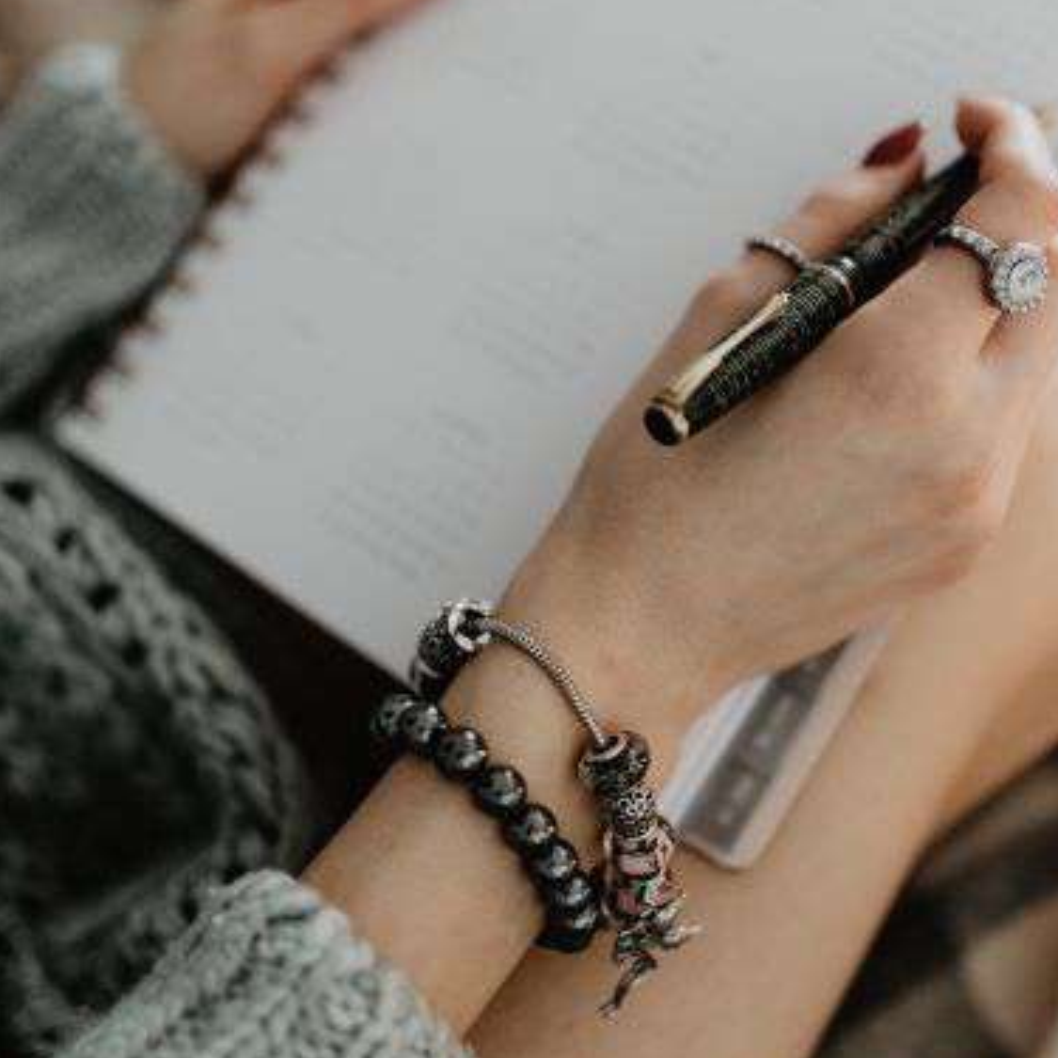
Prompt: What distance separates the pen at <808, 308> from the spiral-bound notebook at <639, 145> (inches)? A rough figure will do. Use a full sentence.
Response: The distance from the pen at <808, 308> to the spiral-bound notebook at <639, 145> is 4 in.

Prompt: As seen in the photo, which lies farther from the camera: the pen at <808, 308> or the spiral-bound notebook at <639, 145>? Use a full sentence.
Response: For the pen at <808, 308> versus the spiral-bound notebook at <639, 145>, the deeper object is the spiral-bound notebook.

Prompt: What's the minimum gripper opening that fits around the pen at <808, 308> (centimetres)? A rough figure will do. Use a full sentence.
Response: Edge to edge, the pen at <808, 308> spans 1 cm.

